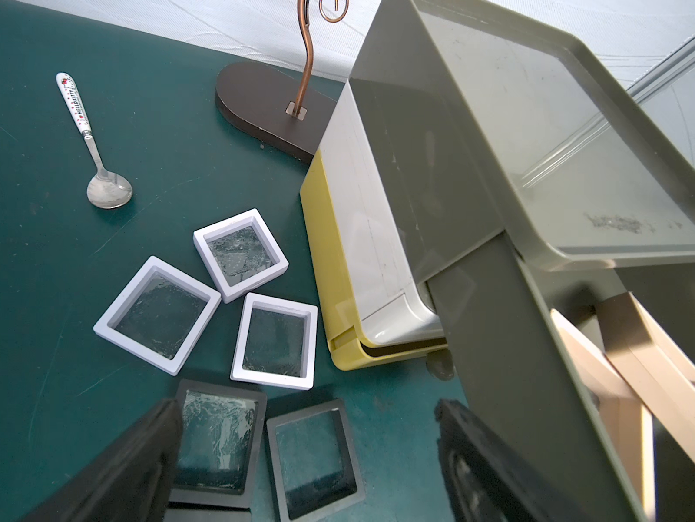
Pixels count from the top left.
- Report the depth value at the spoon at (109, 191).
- 27.0 centimetres
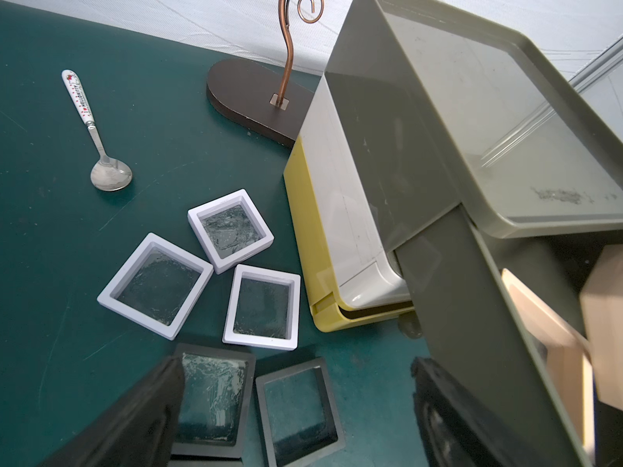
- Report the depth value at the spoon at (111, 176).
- 26.6 centimetres
